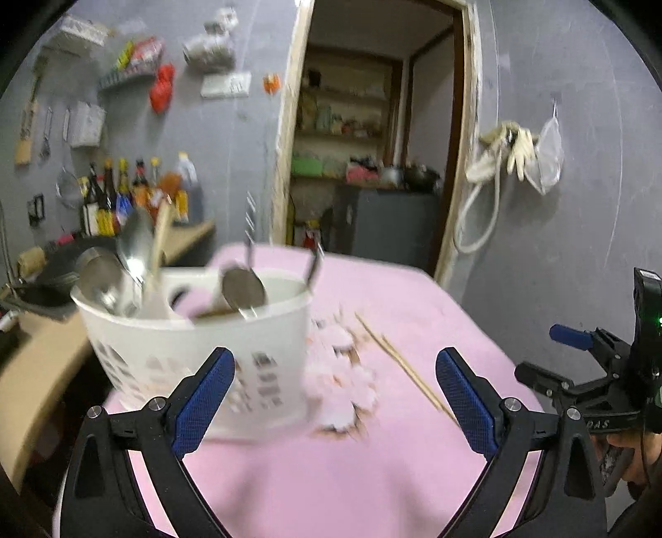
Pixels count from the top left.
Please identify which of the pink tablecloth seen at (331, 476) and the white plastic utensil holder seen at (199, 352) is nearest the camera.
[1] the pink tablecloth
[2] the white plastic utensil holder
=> [2]
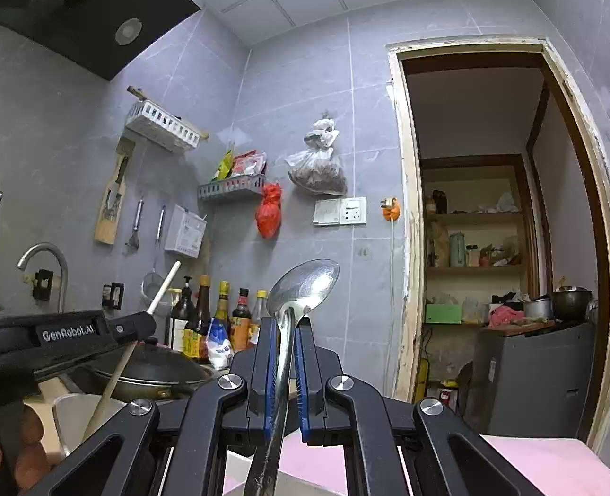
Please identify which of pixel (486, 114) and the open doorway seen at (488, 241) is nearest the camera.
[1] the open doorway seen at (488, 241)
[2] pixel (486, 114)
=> [2]
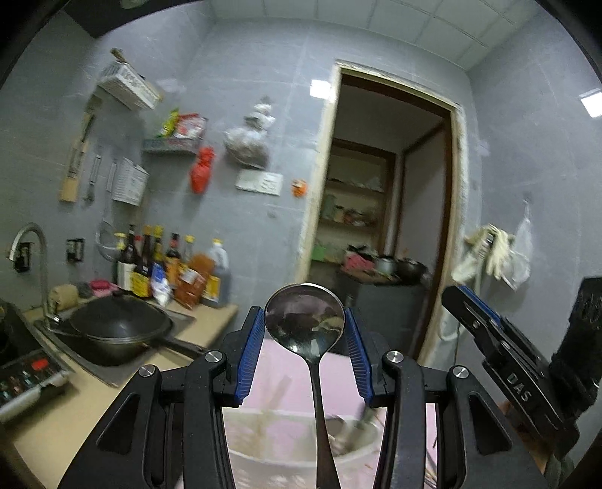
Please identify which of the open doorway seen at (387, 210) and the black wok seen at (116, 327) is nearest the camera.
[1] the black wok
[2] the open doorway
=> [1]
